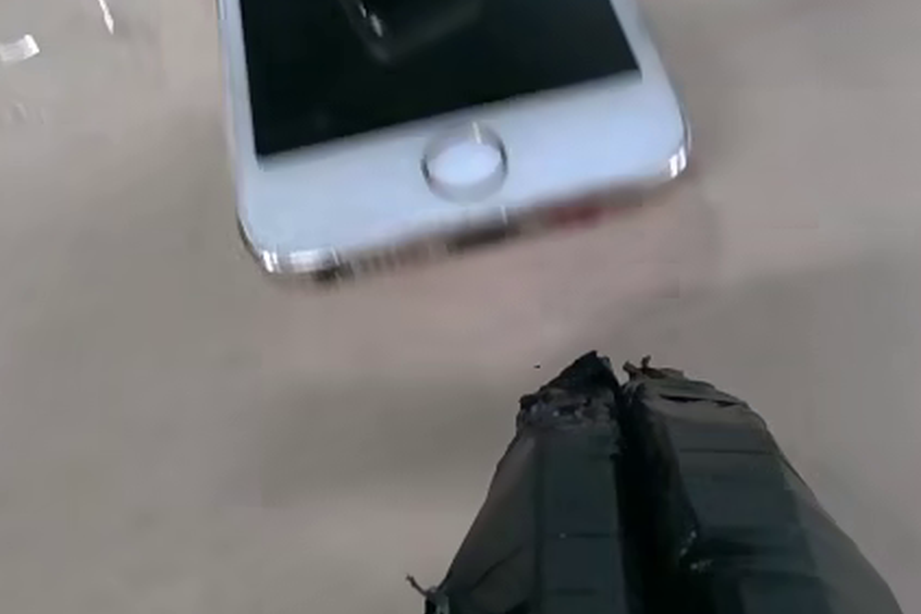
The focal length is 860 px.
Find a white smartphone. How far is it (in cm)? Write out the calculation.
Pixel: (445, 116)
Opposite edges: (222, 46), (631, 2)
Apparent size = √((631 − 222)² + (46 − 2)²) = 411 px
Physical size ≈ 6.4 cm
Depth = focal length × physical size ÷ apparent size = 860 × 6.4 ÷ 411 = 13.4 cm
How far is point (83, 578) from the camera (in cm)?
10.5
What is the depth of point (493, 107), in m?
0.125
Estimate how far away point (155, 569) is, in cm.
10.4
